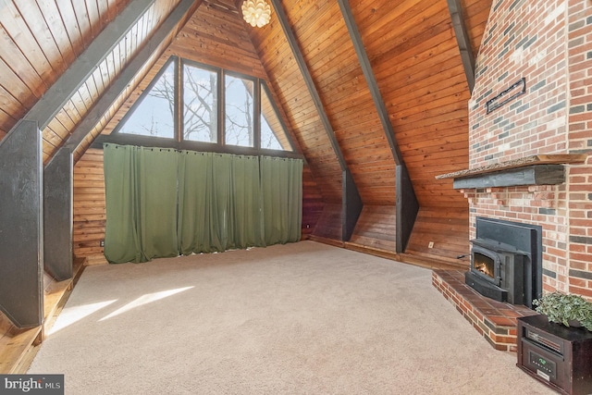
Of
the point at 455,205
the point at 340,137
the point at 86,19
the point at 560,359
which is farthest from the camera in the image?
the point at 340,137

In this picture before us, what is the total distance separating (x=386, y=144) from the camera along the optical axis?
4.38 metres

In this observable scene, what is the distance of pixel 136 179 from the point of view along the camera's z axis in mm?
4332

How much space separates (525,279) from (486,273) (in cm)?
39

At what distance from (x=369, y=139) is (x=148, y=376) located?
4154mm

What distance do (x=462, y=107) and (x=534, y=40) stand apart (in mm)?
1257

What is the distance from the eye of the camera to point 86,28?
1.89 metres

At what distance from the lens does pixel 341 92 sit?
14.4ft

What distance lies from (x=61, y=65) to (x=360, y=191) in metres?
4.81

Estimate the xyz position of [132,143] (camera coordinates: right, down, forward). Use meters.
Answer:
(-2.64, -0.87, 4.39)

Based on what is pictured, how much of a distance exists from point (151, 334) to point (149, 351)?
0.27 metres

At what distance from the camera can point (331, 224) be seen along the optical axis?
6.06 m

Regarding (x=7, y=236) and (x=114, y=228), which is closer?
(x=7, y=236)

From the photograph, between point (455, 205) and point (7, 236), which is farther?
point (455, 205)

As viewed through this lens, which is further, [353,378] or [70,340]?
[70,340]

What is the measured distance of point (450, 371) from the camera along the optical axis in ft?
5.32

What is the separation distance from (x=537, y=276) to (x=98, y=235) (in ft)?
17.4

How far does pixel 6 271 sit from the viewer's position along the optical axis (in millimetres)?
1883

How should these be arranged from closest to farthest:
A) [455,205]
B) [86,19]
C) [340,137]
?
[86,19] < [455,205] < [340,137]

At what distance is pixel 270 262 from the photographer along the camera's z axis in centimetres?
428

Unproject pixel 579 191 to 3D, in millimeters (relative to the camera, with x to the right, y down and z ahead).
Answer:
(1729, -39, 1659)

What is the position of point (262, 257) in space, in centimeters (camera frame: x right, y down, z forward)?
(-57, 102, 460)

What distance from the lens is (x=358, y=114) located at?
439 cm
